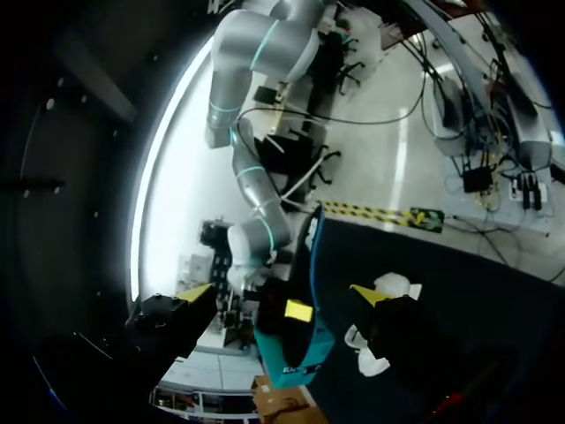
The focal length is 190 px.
Behind the insole @ (306, 256), at a greater camera distance, sits point (335, 215), by 1.7 m.
Behind point (440, 247), at a greater camera distance, sits point (319, 94), by 2.8 m.
Behind point (179, 109), at a greater camera distance, sits point (296, 94), by 0.6 m.
Behind point (391, 242), at a greater camera distance, sits point (178, 140), by 2.2 m.
Relative to the camera, the shoebox @ (298, 358) sits at a depth of 0.2 m.
The Euclidean distance from the shoebox @ (298, 358) to point (178, 140) measures 3.4 m.
